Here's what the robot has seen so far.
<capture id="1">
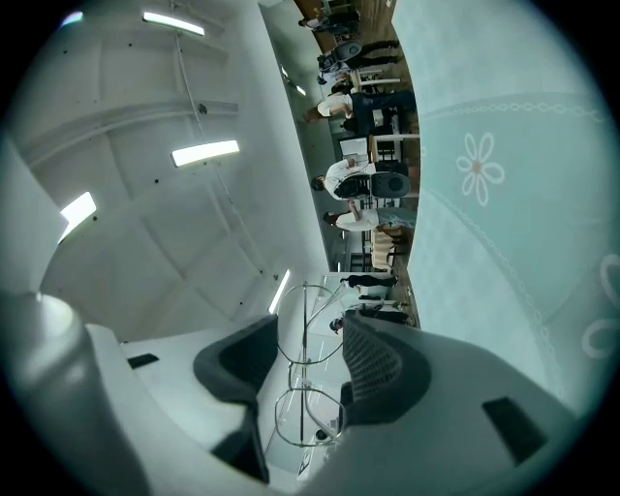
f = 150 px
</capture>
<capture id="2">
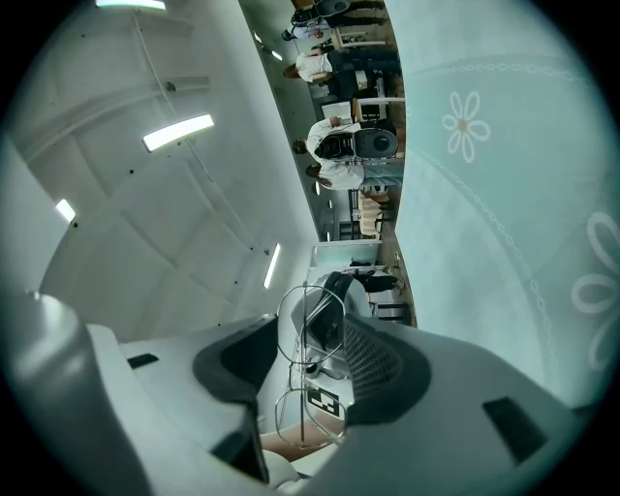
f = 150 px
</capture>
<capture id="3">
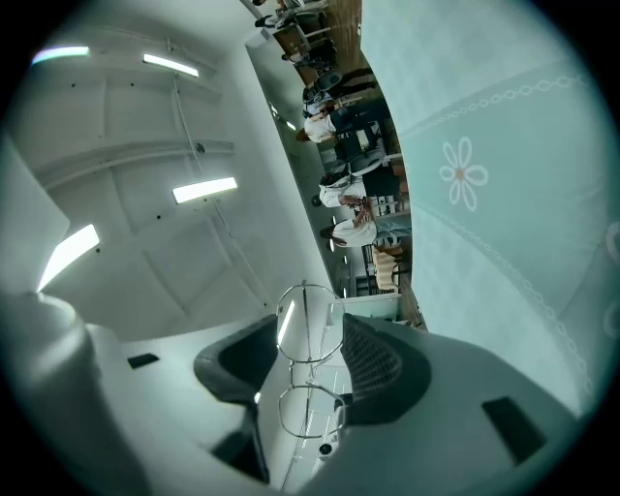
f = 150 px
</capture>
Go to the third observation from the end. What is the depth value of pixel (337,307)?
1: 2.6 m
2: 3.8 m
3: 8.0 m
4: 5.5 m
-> 2
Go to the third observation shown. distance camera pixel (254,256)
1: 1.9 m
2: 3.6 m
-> 2
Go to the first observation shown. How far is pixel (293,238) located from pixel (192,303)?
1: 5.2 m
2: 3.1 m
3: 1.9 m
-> 2
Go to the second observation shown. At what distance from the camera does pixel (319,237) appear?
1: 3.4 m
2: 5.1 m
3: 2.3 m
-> 2
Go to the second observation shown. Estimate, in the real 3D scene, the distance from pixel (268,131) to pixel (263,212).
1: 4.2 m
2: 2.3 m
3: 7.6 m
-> 2
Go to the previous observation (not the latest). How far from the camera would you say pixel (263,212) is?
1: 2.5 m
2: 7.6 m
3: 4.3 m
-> 3
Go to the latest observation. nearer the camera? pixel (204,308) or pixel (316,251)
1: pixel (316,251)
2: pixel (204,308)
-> 2
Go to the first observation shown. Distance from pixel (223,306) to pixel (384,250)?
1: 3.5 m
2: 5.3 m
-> 1
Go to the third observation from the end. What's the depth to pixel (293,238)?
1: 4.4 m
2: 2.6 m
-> 1
